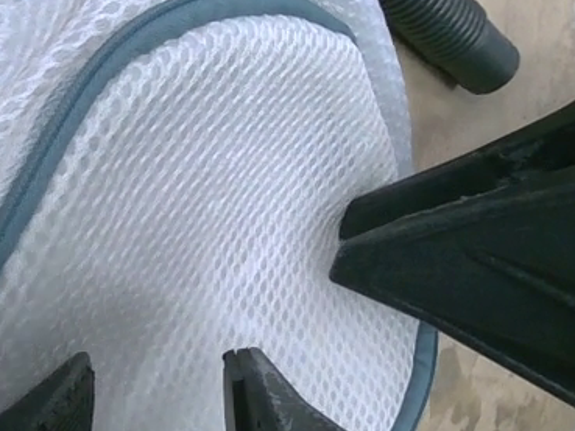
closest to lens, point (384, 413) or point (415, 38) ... point (384, 413)
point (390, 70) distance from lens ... 21 cm
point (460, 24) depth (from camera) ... 25 cm
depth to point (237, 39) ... 15 cm
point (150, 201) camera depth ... 14 cm
